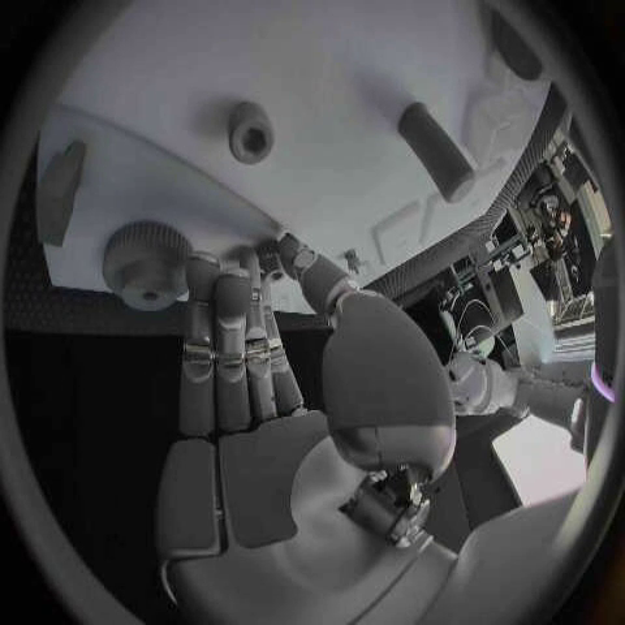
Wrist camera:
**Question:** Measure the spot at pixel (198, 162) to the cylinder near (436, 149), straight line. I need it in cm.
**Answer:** Close to 8.8cm.

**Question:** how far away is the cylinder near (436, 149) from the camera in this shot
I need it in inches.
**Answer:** Around 1.7in.

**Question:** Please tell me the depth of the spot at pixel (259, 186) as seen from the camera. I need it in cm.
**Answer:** Roughly 6.8cm from the viewpoint.

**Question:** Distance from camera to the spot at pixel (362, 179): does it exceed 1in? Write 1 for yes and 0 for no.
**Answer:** 1

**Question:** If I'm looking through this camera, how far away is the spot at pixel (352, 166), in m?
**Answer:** Roughly 0.075m.

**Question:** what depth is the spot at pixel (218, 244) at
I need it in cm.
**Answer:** That's 10.3cm.

